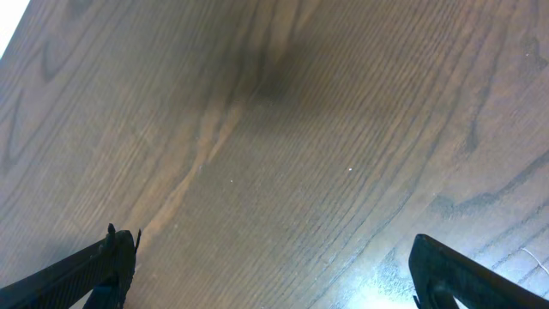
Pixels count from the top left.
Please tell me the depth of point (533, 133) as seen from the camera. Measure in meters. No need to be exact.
0.21 meters.

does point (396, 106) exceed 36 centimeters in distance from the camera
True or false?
False.

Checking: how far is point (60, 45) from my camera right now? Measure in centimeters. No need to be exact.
35 centimeters.

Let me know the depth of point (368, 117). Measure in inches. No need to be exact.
9 inches.

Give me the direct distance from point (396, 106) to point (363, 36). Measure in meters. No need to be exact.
0.07 meters.

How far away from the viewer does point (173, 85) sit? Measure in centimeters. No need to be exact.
30 centimeters.

